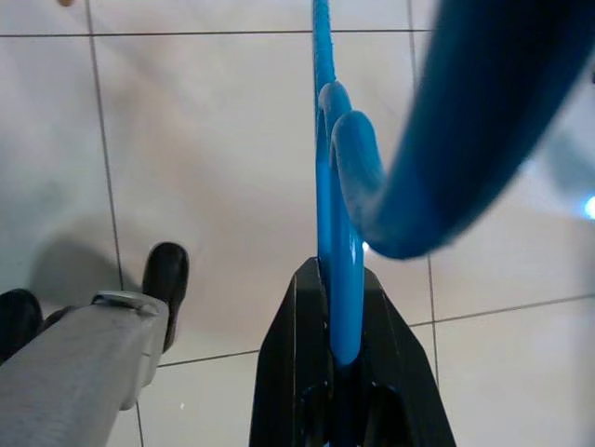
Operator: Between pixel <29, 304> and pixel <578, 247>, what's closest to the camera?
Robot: Looks like pixel <29, 304>.
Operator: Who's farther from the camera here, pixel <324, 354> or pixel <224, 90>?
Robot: Pixel <224, 90>, it's more distant.
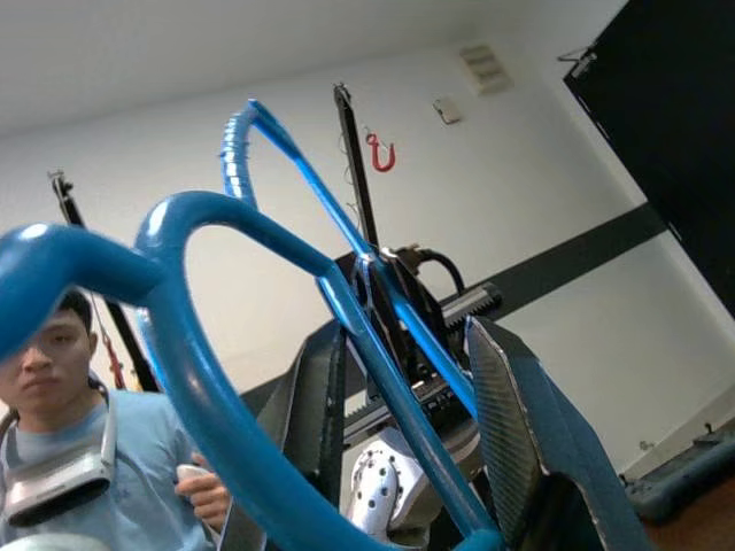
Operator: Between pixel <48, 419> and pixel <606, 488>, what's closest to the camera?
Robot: Looks like pixel <606, 488>.
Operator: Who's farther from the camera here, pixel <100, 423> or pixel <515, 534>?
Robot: Pixel <100, 423>, it's more distant.
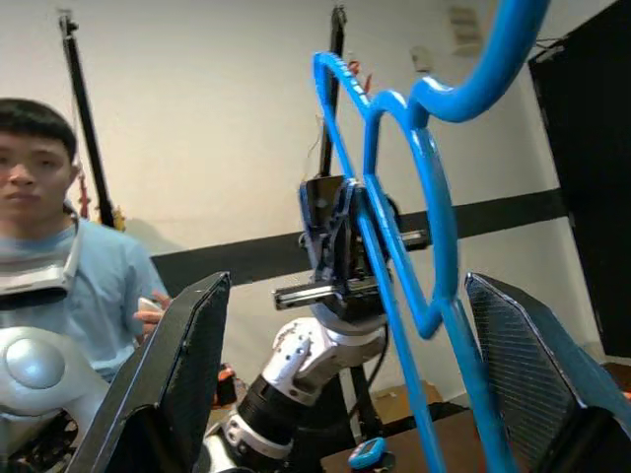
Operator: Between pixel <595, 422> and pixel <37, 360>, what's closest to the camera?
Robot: Looks like pixel <595, 422>.
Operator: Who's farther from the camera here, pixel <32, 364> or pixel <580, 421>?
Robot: Pixel <32, 364>, it's more distant.
